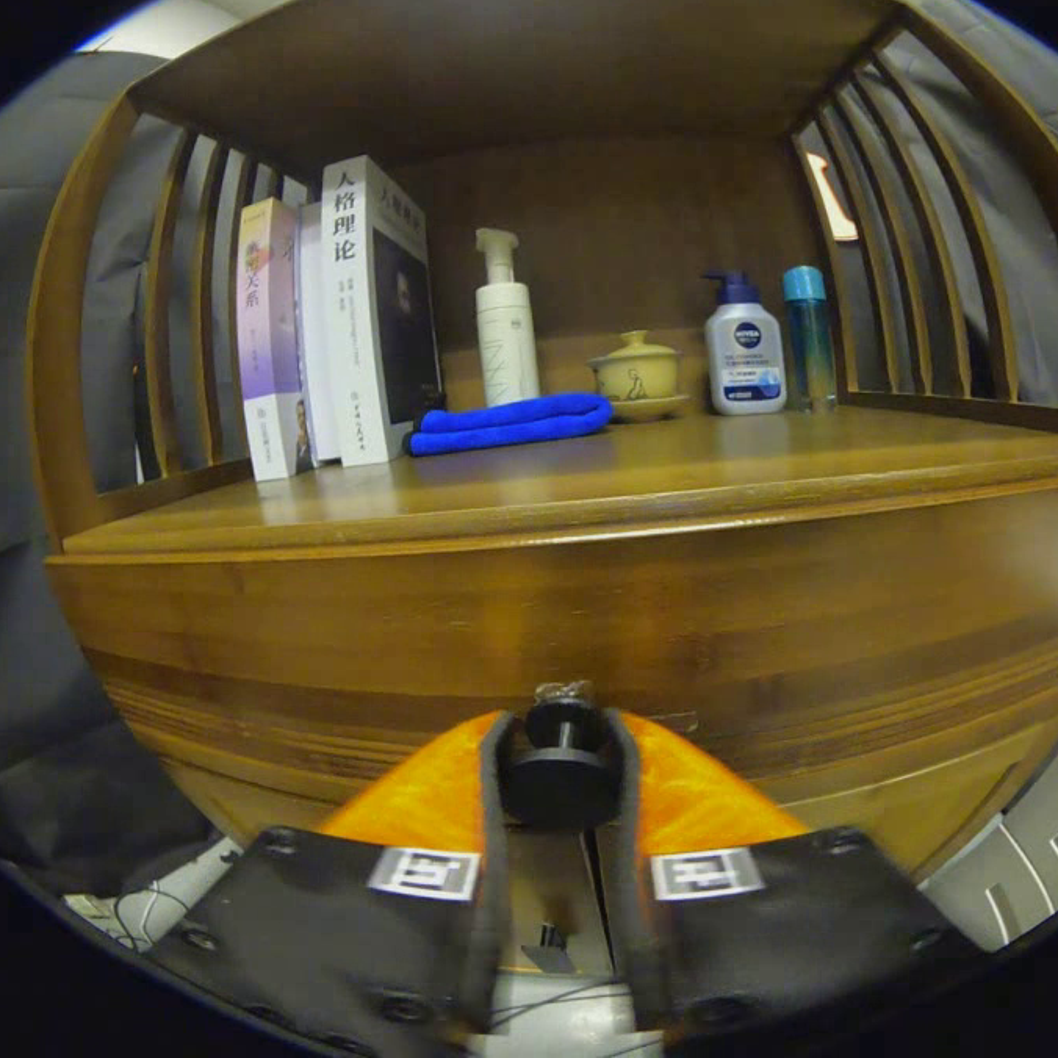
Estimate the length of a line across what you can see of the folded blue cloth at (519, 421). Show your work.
True size ≈ 13.5 cm
Edges: (410, 436), (612, 409)
Size in the image = √((612 - 410)² + (436 - 409)²) = 204 px
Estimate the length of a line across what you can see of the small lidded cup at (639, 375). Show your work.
True size ≈ 6.5 cm
Edges: (597, 382), (678, 370)
Size in the image = √((678 - 597)² + (382 - 370)²) = 82 px
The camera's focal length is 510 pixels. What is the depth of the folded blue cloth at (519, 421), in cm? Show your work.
Depth = focal length × true size / size in the image = 510 × 13.5 / 204 = 33.8 cm
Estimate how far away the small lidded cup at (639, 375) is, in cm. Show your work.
Depth = focal length × true size / size in the image = 510 × 6.5 / 82 = 40.4 cm
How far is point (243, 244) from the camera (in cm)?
26.0
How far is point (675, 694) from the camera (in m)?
0.151
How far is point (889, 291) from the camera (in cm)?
33.4
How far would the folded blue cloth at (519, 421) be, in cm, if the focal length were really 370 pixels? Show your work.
Depth = focal length × true size / size in the image = 370 × 13.5 / 204 = 24.5 cm
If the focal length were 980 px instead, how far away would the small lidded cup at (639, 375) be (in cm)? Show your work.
Depth = focal length × true size / size in the image = 980 × 6.5 / 82 = 77.7 cm
